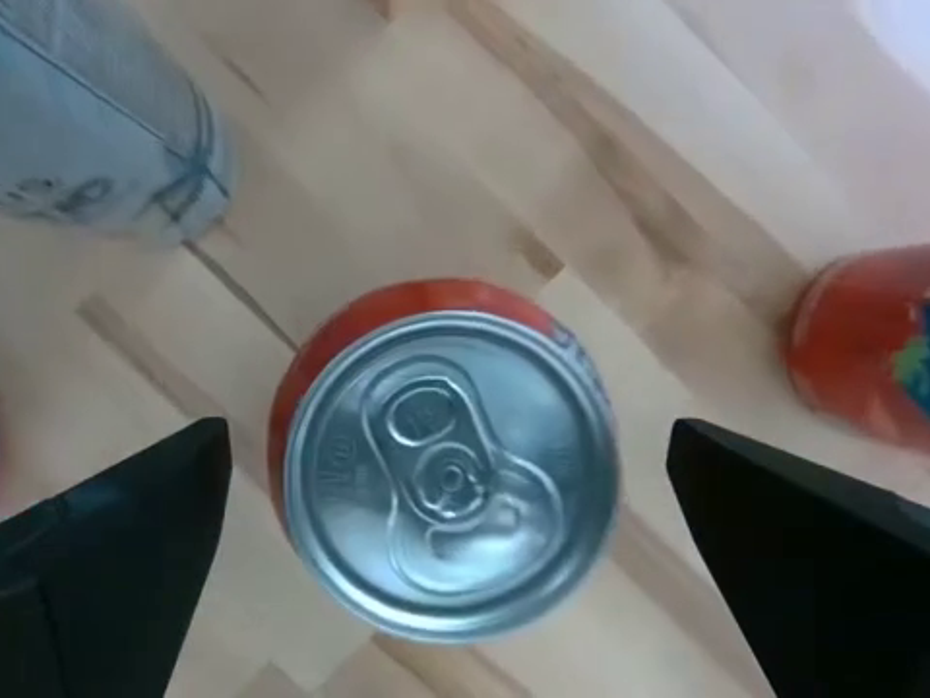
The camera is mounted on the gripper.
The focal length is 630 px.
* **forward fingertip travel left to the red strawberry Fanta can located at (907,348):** 5.9 centimetres.
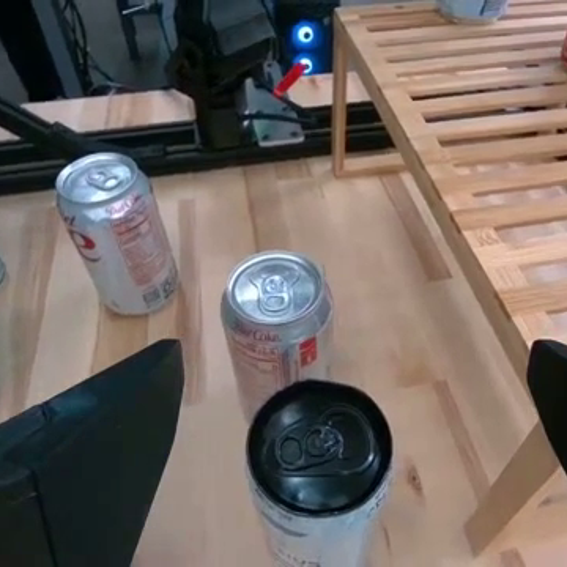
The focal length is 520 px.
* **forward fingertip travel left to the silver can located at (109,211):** 24.2 centimetres.
